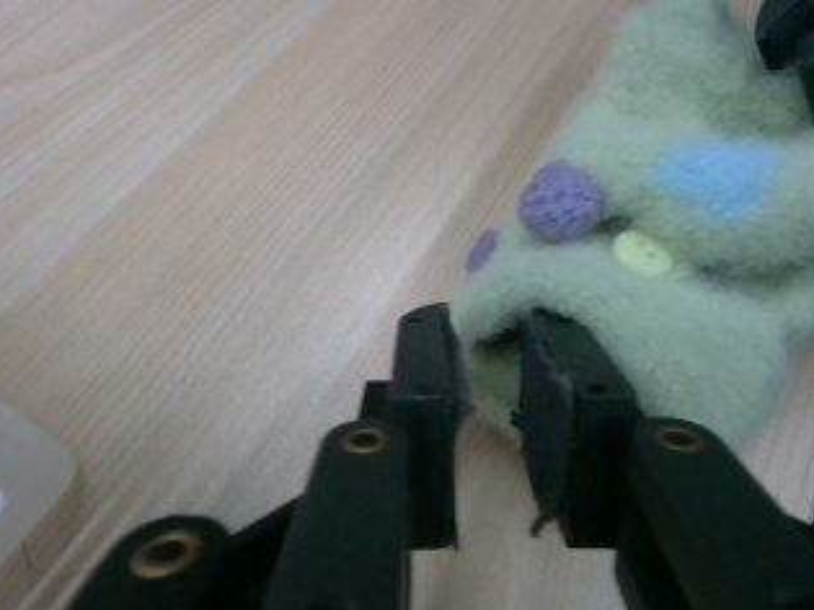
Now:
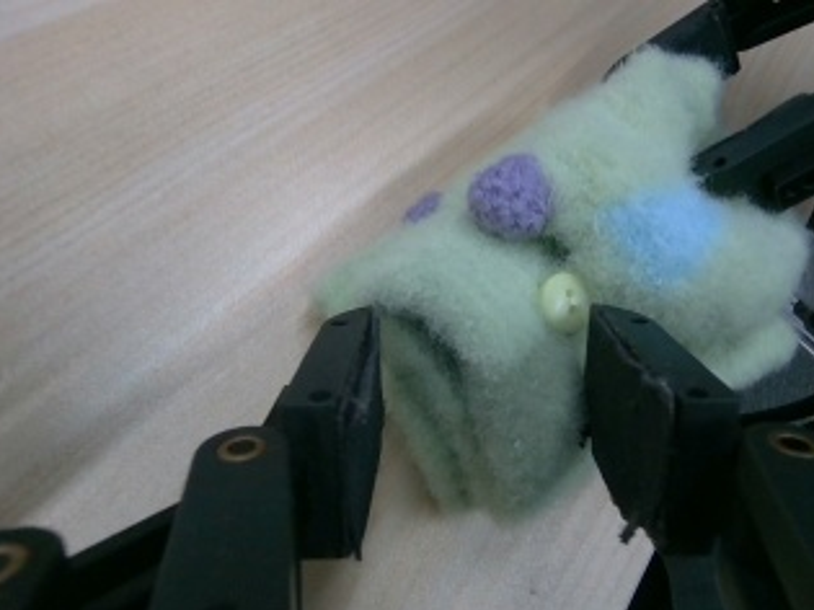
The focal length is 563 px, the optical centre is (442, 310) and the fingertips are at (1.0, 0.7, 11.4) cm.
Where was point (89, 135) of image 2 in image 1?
[175, 282]
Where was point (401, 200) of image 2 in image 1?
[454, 248]
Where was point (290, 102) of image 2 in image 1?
[329, 193]
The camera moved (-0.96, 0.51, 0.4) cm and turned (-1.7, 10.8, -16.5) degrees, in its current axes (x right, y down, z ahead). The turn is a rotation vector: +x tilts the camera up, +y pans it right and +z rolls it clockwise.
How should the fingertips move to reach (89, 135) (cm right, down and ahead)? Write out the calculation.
In image 1: (175, 282)
Lens distortion: small, but the shift is too small to rely on once the turn is undone
Estimated depth: about 12.4 cm
Right of the camera = (x - centre x) * depth / focal length = (89 - 442) * 12.4 / 563 = -7.8 cm
Down from the camera = (y - centre y) * depth / focal length = (135 - 310) * 12.4 / 563 = -3.9 cm
Offset = (right, down, depth) - fingertips = (-7.8, -3.9, 12.4) - (1.0, 0.7, 11.4) = (-8.8, -4.6, 1.0) cm
Is that point where the fingertips would close? no
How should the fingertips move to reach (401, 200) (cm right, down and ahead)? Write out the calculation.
In image 1: (454, 248)
Lens distortion: small
Corrected for the turn = (454, 248) rotated by (1.7, -10.8, 16.5) degrees = (368, 221)
Shift in x = 368 - 401 = -33 px
Pixels from centre = 368 - 442 = -74 px
Depth = (focal length * move right - pixels from centre * move ahead) / shift = (563 * (-0.96) - (-74) * 0.4) / (-33) = (-540.48 - (-29.6)) / (-33) = -510.88 / (-33) = 15.5 cm
Right of the camera = (x - centre x) * depth / focal length = (401 - 442) * 15.5 / 563 = -1.1 cm
Down from the camera = (y - centre y) * depth / focal length = (200 - 310) * 15.5 / 563 = -3.0 cm
Offset = (right, down, depth) - fingertips = (-1.1, -3.0, 15.5) - (1.0, 0.7, 11.4) = (-2.1, -3.7, 4.1) cm
Is that point where the fingertips would close? no
